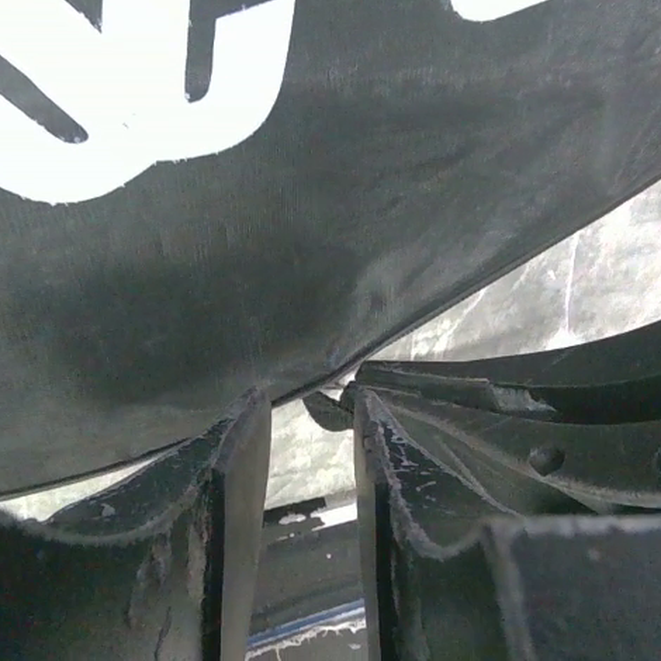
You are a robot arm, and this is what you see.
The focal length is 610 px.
**In gripper-forward terms, how far away is the black cover at <163, 197> from the tips? (in cm)**
3.8 centimeters

**distance left right from fingers to the black cover at <163, 197>? (in cm)**
3.7 centimeters to the left

